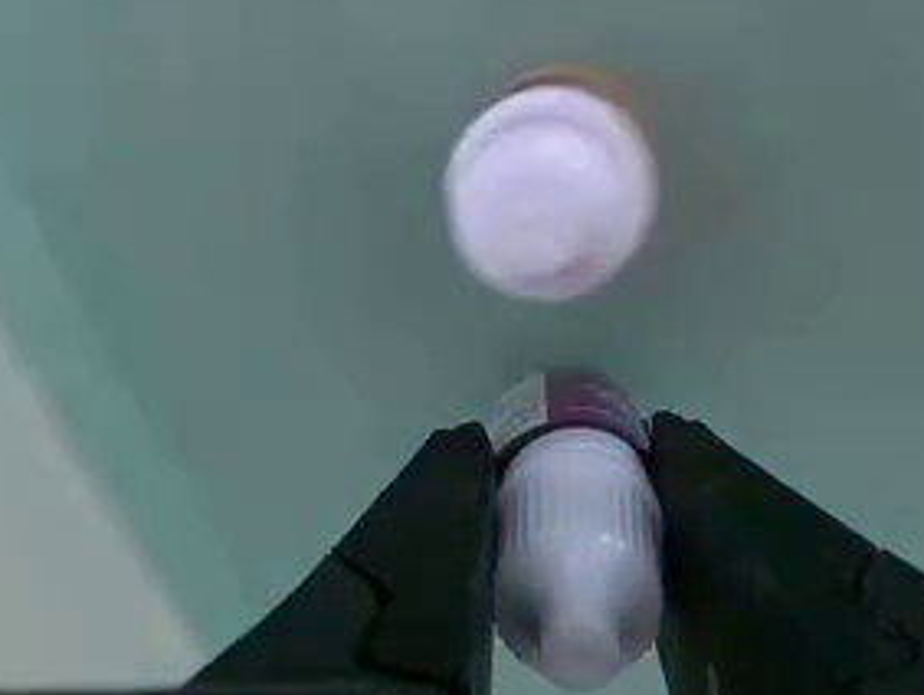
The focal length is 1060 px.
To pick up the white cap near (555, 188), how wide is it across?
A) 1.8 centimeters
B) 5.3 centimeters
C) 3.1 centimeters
A
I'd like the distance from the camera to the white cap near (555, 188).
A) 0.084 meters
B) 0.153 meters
A
